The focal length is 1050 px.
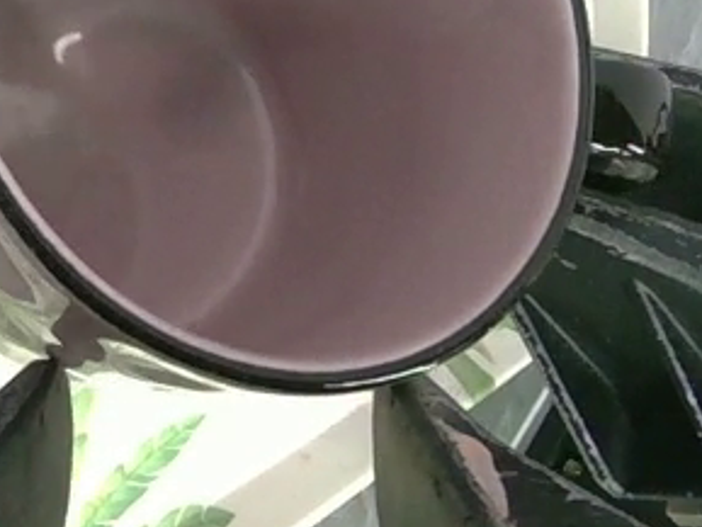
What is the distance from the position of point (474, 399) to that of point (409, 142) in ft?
0.599

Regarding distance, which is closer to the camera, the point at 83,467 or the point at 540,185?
the point at 540,185

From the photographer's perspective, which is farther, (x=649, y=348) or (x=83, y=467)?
(x=83, y=467)

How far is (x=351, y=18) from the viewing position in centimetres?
17.0

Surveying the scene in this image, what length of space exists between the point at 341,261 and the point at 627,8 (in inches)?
10.35

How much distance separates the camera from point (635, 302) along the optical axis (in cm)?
18.1

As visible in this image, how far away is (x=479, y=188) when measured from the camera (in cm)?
14.9

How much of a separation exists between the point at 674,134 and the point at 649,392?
49 mm

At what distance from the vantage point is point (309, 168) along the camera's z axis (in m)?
0.179

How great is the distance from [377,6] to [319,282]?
0.045 metres

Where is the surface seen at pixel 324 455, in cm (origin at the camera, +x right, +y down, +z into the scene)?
(-0.8, 5.3, 29.3)

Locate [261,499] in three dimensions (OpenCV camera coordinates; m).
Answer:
(-0.024, 0.061, 0.273)

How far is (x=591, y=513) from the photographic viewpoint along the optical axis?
9.5cm

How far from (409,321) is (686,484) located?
9.5cm

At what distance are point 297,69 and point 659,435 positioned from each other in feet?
0.321

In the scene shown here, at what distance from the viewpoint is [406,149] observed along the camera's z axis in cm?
16.2

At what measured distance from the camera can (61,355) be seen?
139 millimetres

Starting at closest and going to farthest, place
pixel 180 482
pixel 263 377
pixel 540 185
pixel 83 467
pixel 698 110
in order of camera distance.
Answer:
pixel 263 377
pixel 540 185
pixel 698 110
pixel 83 467
pixel 180 482

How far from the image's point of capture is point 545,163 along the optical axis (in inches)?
5.59

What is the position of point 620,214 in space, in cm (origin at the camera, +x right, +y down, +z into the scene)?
(4.2, -0.8, 17.1)

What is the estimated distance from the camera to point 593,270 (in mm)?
179

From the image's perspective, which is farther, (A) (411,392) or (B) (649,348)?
(B) (649,348)

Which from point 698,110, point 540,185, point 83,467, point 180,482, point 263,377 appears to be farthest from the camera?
point 180,482
